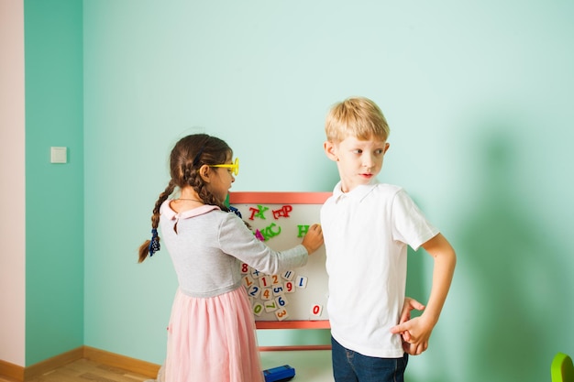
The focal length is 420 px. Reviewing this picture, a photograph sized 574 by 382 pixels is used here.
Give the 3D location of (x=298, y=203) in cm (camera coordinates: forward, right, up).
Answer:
(146, 4, -4)

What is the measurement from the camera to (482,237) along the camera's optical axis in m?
1.44

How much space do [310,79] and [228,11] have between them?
1.74 feet

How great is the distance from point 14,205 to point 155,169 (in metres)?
0.77

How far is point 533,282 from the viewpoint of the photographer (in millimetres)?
1382

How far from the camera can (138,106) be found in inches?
86.0

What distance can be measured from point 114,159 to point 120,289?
0.70 metres

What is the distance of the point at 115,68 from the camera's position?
2.25 meters

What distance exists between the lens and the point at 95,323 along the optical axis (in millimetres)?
2404

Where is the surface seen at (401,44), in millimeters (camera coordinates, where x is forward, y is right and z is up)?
(1545, 415, 534)

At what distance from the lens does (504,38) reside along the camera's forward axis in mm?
1396

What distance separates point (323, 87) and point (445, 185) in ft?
1.98

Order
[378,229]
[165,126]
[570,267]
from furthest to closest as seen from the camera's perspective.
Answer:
[165,126], [570,267], [378,229]

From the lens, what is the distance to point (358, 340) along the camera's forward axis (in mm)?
1121

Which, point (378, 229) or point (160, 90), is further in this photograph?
point (160, 90)

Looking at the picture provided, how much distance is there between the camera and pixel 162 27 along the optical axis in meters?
2.08

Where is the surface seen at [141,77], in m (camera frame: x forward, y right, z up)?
(2.17, -0.74, 0.58)

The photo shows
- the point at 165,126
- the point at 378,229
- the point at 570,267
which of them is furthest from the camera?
the point at 165,126

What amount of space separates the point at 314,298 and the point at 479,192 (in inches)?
26.1

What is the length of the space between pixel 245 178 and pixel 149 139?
2.03 ft

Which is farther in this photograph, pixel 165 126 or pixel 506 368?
pixel 165 126

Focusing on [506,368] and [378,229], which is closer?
[378,229]

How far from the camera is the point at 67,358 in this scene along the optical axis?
2359 mm
